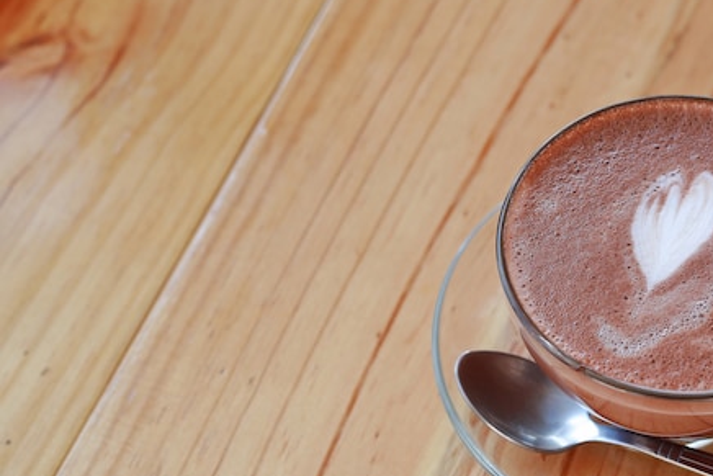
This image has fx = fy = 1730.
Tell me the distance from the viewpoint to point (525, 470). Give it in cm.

about 45.6 centimeters

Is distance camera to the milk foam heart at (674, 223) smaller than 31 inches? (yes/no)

yes

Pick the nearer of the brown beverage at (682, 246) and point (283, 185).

the brown beverage at (682, 246)

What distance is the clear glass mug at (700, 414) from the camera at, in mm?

about 428 millimeters

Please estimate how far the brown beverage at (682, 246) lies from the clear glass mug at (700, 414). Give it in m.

about 0.046 meters

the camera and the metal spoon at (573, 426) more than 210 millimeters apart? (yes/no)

yes

